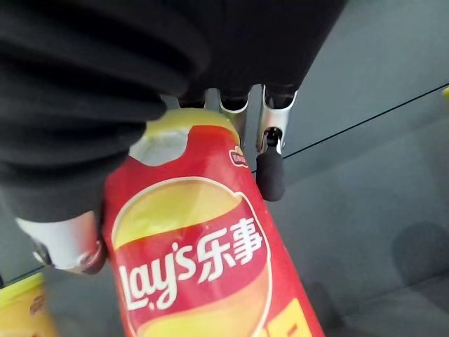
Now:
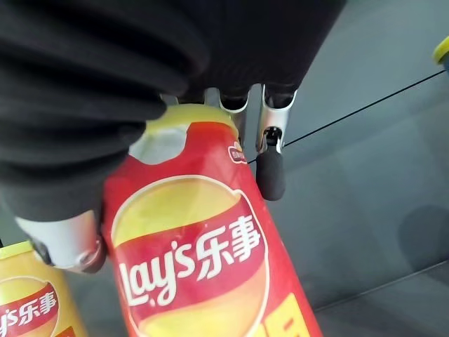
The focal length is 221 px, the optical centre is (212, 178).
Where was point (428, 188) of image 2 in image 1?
[423, 204]
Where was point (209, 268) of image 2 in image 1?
moved
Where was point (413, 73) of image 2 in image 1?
[415, 86]
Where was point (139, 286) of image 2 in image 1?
moved
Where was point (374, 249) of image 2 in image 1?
[368, 263]
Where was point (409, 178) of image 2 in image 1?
[405, 194]
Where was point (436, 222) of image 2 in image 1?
[430, 238]
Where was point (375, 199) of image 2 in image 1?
[372, 214]
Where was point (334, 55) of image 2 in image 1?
[336, 65]
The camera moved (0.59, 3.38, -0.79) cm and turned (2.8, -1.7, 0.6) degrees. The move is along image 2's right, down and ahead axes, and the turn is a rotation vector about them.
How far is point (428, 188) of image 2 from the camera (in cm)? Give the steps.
In image 1: (423, 204)
Lens distortion: small
With the camera's turn undone = (423, 204) rotated by (-2.8, 1.7, -0.6) degrees = (438, 214)
Disparity in y = 214 − 188 = 26 px
Pixels from centre = 214 − 178 = 36 px
Depth = (focal length × move down − pixels from centre × move ahead) / disparity = (221 × 3.38 − 36 × (-0.79)) / 26 = (746.98 − (-28.44)) / 26 = 775.42 / 26 = 29.8 cm
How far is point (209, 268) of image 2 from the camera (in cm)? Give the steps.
In image 1: it moved, so can't triangulate
Depth ≈ 7.4 cm
